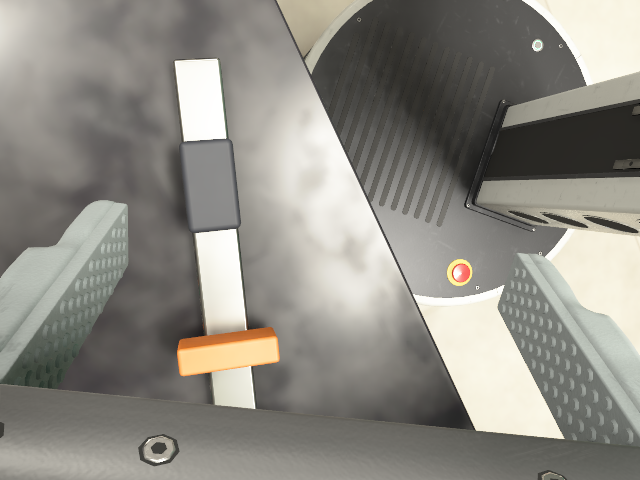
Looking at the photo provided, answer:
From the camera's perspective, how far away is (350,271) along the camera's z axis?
1.048 ft

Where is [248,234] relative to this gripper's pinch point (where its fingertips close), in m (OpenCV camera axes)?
(-0.040, -0.008, 0.142)

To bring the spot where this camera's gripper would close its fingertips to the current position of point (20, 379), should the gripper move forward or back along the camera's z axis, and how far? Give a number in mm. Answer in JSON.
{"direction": "back", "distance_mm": 67}

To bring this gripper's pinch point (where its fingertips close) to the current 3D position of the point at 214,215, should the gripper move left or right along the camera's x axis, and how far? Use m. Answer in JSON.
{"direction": "left", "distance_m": 0.052}

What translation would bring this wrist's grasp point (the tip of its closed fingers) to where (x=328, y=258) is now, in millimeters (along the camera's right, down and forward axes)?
(4, 5, 151)

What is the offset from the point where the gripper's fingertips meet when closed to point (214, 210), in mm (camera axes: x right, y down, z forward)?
(-52, -20, 111)

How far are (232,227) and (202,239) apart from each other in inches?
0.94

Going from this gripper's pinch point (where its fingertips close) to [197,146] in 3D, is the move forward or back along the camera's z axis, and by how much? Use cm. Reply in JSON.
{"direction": "forward", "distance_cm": 10.7}

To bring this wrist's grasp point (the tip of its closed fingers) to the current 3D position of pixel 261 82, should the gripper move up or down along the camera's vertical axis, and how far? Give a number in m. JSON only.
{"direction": "up", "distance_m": 0.089}

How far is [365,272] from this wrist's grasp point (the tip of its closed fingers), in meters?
0.159

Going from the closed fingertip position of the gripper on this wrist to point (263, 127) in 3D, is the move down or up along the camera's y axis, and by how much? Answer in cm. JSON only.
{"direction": "up", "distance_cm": 6.6}

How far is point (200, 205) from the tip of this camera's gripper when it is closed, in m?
0.127

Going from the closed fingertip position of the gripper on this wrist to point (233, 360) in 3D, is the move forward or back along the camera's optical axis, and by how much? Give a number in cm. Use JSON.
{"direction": "forward", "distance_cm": 11.6}

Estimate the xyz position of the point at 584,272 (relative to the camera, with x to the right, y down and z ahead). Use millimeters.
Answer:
(632, 78, 1345)

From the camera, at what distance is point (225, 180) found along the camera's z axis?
0.276 metres

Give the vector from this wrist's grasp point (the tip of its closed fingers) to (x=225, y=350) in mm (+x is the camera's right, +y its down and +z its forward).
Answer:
(-48, 50, 115)

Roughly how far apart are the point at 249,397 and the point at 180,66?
17.8 centimetres

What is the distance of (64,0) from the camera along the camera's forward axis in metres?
0.279

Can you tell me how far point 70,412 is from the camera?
0.071 meters
